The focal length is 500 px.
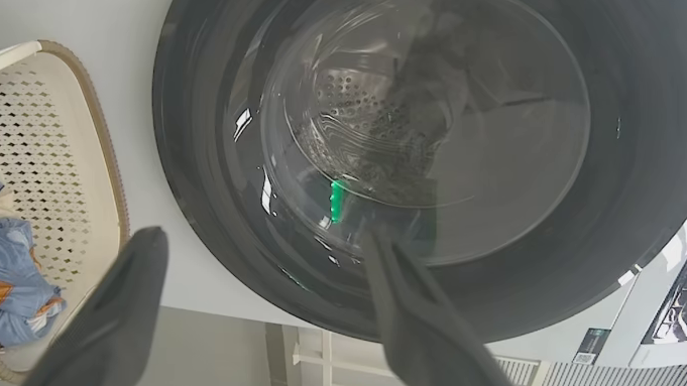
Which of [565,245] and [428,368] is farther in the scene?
[565,245]

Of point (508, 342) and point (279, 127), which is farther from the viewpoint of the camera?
point (508, 342)

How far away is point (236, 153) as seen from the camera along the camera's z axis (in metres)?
0.469

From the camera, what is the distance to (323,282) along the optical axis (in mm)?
548

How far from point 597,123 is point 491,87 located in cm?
9.0

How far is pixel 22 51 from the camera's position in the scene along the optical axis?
360 mm

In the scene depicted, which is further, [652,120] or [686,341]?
[686,341]

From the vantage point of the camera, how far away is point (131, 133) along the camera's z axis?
498 millimetres

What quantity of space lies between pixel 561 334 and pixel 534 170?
0.221 m

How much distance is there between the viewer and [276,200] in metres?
0.519

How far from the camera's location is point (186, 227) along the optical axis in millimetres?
571

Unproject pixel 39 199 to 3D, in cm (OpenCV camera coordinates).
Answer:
(-33.8, 0.9, 52.5)

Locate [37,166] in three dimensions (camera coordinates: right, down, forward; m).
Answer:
(-0.331, -0.026, 0.507)

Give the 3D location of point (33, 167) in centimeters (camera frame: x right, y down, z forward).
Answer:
(-33.6, -2.5, 50.8)

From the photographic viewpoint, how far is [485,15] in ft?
1.363

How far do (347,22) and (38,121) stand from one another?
0.328 metres

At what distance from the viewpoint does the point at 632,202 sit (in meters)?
0.459

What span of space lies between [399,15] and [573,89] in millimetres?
155

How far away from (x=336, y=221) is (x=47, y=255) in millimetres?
326

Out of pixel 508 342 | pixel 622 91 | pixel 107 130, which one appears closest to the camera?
pixel 622 91

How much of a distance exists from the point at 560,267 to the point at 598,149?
0.394 ft

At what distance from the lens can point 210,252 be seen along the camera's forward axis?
1.769ft

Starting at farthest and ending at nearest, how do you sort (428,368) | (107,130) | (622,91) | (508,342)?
(508,342) > (107,130) > (622,91) > (428,368)
